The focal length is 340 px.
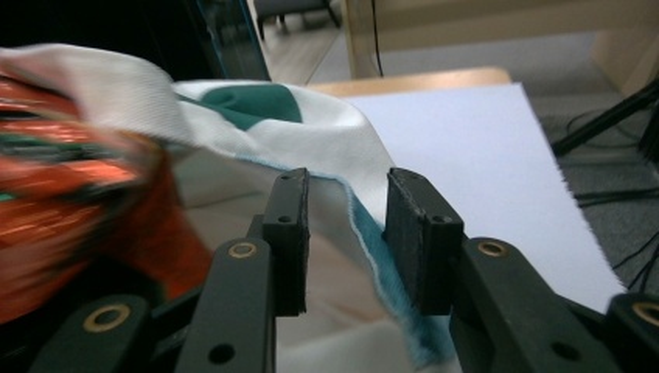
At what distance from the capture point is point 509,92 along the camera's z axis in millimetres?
344

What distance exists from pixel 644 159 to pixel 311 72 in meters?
1.819

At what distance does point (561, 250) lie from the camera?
19.6 centimetres

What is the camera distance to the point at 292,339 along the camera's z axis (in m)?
0.176

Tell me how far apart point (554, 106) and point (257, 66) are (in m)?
1.583

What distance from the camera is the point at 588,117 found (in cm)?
141.2

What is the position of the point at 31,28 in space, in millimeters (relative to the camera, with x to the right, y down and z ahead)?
(-1053, -558, 1193)

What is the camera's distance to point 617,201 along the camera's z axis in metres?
1.068

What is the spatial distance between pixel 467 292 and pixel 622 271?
114.2 cm

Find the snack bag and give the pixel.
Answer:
(69, 177)

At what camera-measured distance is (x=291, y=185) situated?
93 mm

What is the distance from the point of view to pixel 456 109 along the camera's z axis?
33.7 cm

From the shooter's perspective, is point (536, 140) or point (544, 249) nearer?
point (544, 249)

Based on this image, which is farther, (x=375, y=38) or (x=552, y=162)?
(x=375, y=38)

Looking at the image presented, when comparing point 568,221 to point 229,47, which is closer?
point 568,221

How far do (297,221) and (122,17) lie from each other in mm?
1599

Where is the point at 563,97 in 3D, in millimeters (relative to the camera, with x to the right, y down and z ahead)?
(1092, -414, 1560)

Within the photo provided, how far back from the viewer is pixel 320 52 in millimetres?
2615
